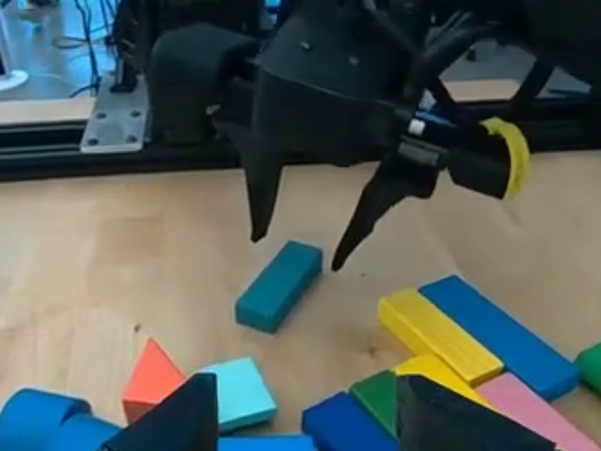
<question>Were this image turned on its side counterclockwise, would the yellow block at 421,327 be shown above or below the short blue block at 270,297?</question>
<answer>above</answer>
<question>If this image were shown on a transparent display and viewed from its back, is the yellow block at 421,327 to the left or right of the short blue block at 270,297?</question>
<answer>left</answer>
